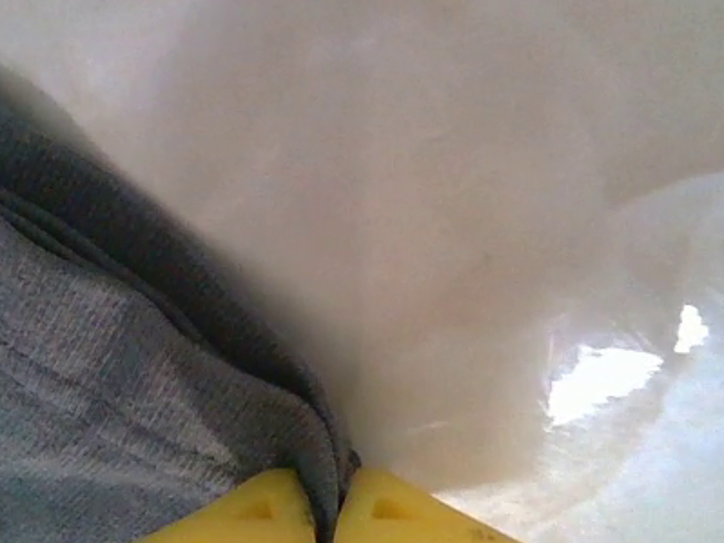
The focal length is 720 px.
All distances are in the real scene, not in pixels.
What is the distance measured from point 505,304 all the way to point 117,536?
66 millimetres

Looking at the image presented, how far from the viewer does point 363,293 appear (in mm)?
86

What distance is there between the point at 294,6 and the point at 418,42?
0.51 inches

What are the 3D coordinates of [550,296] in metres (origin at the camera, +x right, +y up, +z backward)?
(0.021, -0.003, -0.082)

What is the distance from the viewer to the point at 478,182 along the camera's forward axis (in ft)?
0.252

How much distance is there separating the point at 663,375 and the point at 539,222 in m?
0.024

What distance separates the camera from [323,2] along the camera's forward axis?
0.231 feet

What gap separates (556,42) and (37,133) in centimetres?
5.8

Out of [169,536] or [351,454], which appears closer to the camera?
[169,536]

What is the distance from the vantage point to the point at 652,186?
74 millimetres

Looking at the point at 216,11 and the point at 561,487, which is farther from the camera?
the point at 561,487

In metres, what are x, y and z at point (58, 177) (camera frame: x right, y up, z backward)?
(-0.036, 0.011, -0.083)

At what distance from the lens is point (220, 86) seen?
0.076m

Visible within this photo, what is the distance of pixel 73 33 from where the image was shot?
0.248 ft

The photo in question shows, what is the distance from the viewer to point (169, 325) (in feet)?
0.287

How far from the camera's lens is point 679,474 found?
91mm

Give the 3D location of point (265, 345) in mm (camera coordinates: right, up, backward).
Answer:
(-12, -9, -90)

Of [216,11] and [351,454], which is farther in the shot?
[351,454]

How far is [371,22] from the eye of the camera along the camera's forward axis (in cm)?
7.1

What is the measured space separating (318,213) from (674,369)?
0.045 meters
